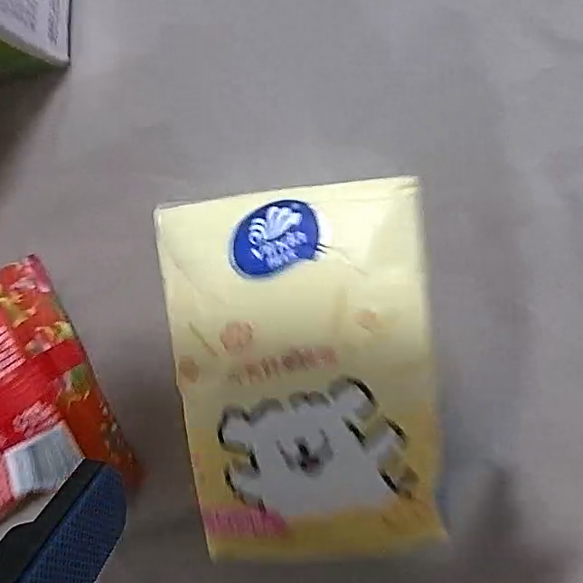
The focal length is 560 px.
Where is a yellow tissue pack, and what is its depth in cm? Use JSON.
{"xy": [308, 370], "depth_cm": 14.4}
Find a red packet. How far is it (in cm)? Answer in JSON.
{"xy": [1, 406], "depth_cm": 13.1}
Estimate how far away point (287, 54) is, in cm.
14.2
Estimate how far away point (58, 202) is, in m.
0.146
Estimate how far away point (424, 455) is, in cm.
14.8
